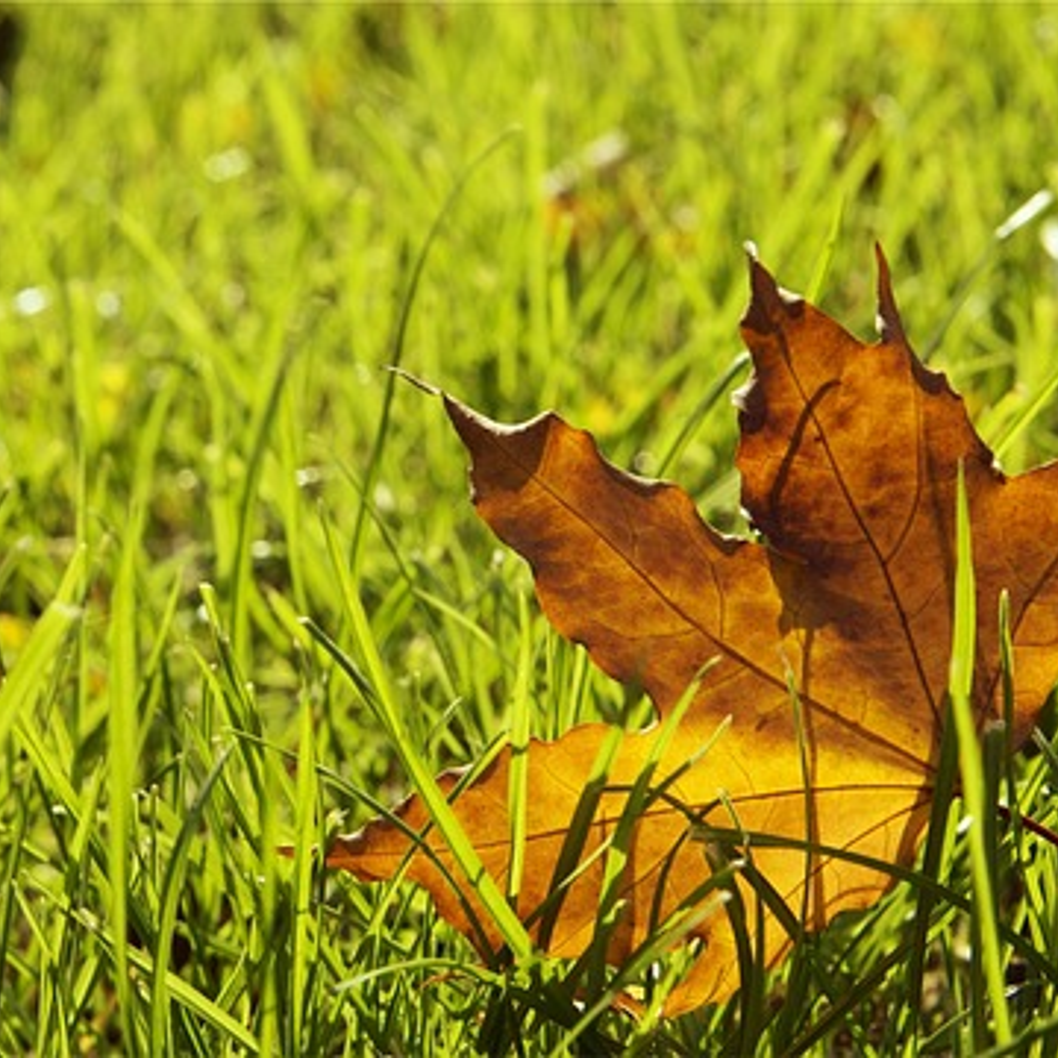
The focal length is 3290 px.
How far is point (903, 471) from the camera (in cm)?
51.3
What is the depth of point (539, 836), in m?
0.522
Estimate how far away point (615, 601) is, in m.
0.518
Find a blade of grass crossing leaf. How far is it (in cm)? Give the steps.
Position in the image: (977, 780)
Edges: (959, 468), (994, 1038)
Apparent size = √((994 − 959)² + (1038 − 468)²) = 571 px
Physical size ≈ 8.0 cm
Depth = focal length × physical size ÷ apparent size = 3290 × 8.0 ÷ 571 = 46.1 cm
